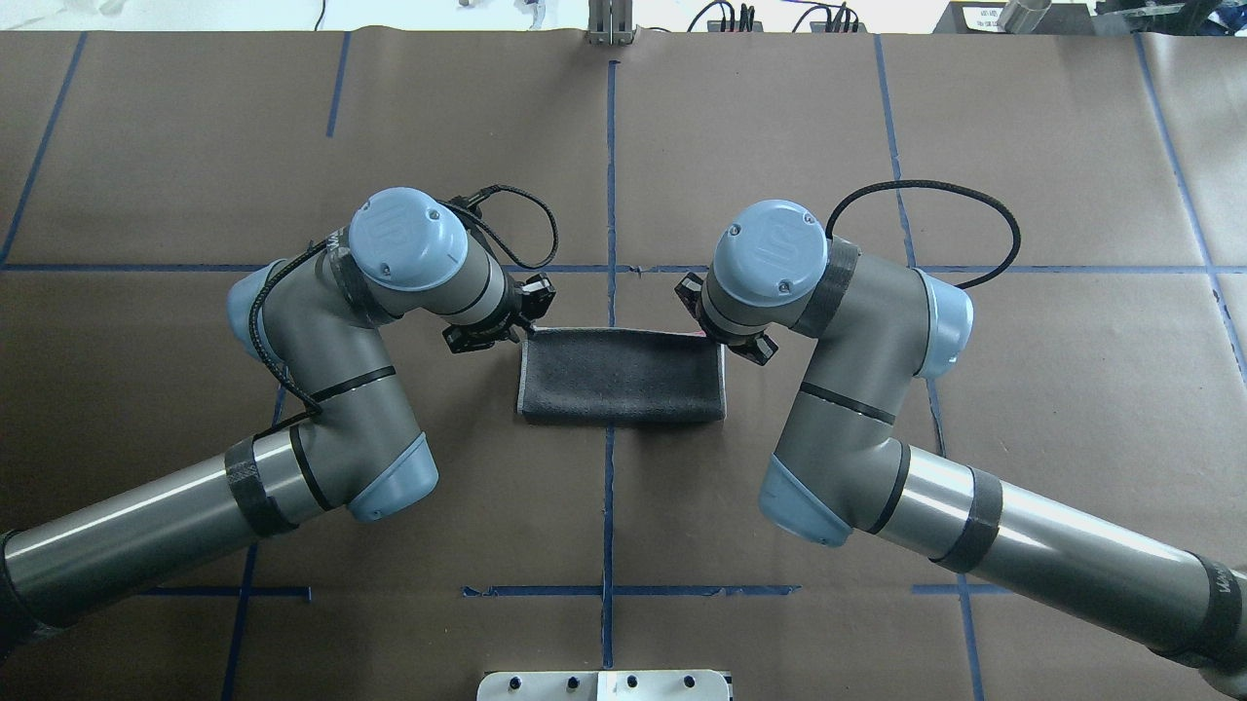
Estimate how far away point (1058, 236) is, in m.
0.922
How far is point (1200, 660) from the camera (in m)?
0.471
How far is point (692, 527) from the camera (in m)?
0.783
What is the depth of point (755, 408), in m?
0.830
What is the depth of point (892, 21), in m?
1.192
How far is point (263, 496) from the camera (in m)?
0.508
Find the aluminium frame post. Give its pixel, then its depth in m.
(610, 21), 0.992 m
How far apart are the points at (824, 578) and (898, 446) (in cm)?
31.0
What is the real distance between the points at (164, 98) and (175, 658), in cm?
76.1
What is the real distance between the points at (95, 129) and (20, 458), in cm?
48.0
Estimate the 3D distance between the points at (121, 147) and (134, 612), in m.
0.634
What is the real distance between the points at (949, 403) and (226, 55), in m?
1.132
